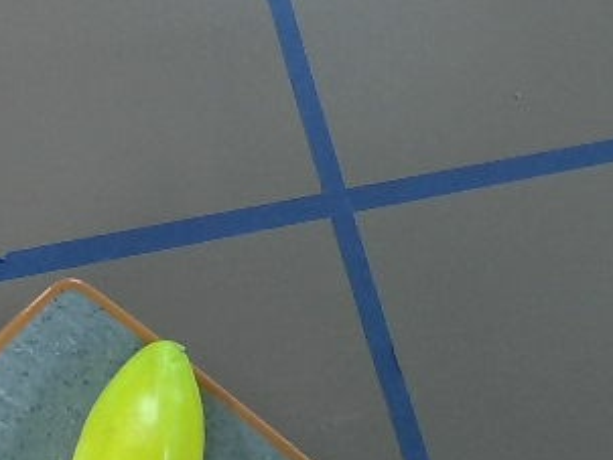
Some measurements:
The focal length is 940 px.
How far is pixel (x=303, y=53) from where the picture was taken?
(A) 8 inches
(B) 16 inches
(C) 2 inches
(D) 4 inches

B

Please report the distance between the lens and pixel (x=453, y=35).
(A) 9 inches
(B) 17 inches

B

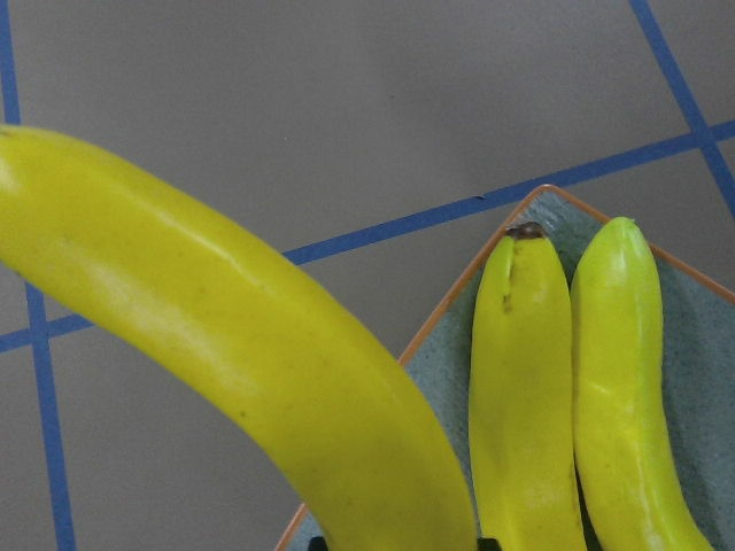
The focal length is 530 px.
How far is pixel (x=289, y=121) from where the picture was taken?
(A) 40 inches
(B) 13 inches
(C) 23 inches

B

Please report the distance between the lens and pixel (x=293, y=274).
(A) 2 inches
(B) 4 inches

B

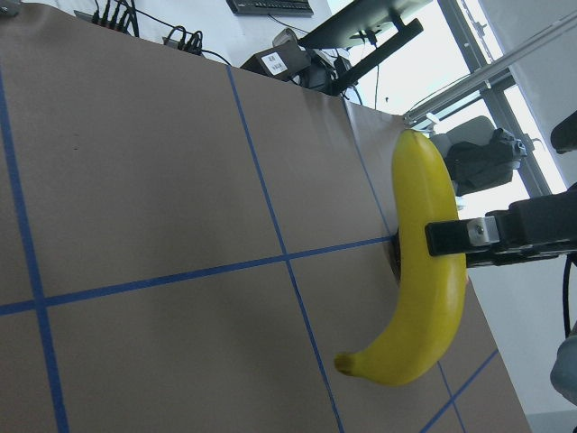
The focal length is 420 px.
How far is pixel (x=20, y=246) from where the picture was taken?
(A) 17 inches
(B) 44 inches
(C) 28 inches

A

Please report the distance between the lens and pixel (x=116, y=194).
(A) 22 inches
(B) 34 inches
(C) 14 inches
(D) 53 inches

A

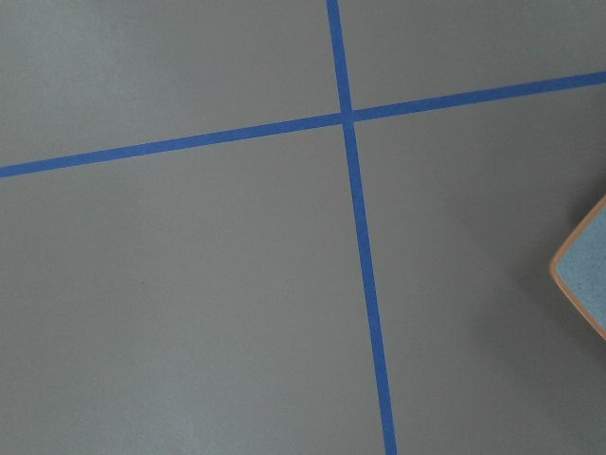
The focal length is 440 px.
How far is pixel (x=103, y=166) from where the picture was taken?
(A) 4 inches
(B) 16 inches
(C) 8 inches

B

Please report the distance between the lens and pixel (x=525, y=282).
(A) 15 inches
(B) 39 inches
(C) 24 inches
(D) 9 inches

A

